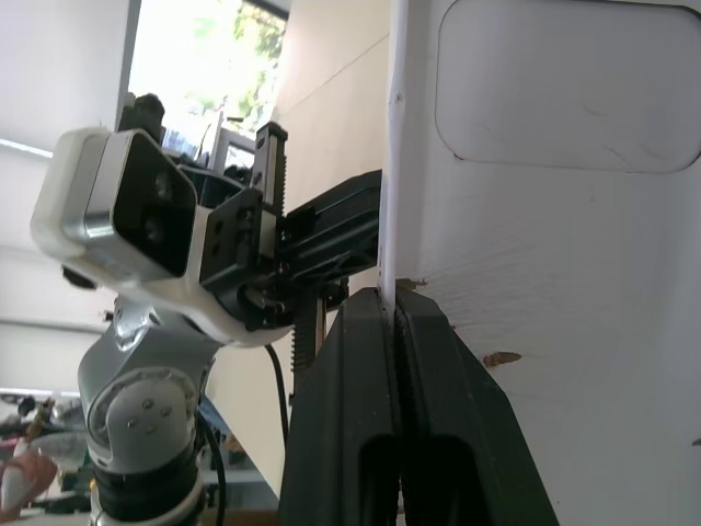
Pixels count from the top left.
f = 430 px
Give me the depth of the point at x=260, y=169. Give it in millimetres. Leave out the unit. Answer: 178
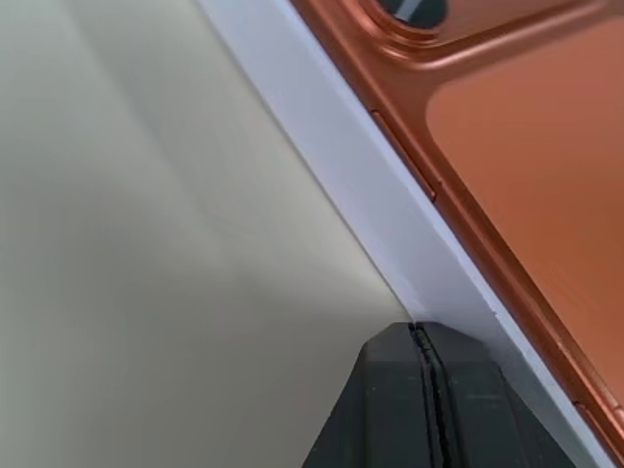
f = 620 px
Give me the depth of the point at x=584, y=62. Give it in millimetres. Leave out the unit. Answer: 104
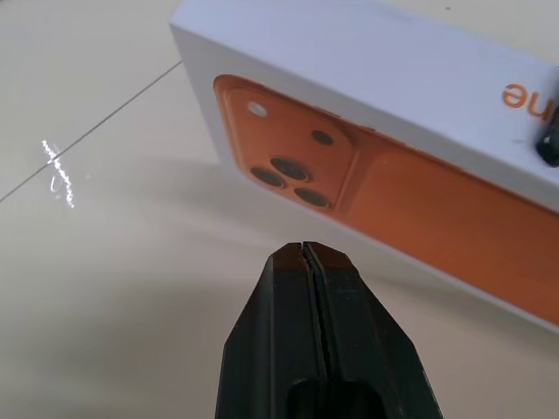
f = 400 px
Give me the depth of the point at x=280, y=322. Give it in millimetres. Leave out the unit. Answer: 64
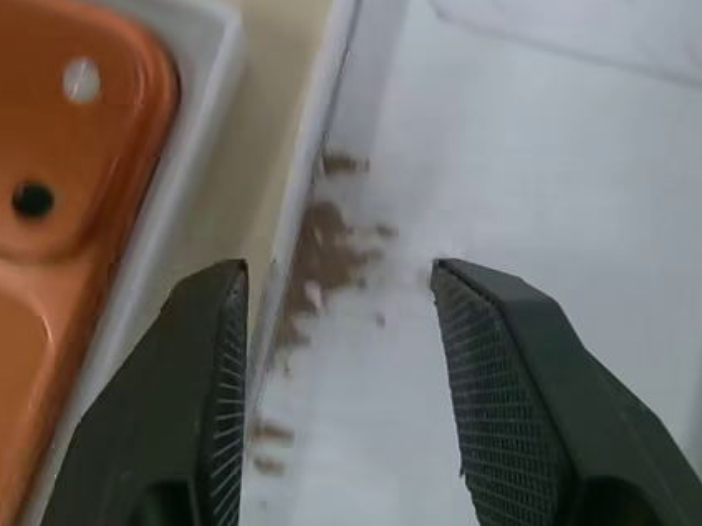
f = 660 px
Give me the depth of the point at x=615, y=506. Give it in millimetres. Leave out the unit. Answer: 62
